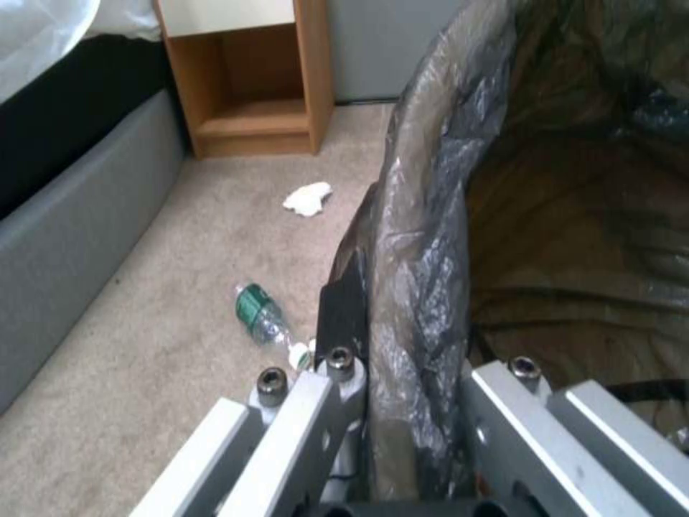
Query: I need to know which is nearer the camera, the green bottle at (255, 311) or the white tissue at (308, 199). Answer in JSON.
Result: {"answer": "green bottle"}
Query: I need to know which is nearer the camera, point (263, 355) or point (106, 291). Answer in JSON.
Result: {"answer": "point (263, 355)"}
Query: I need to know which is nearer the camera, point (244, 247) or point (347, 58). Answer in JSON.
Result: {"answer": "point (244, 247)"}
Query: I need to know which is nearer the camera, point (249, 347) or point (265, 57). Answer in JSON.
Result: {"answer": "point (249, 347)"}
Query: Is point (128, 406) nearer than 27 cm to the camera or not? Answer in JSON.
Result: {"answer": false}
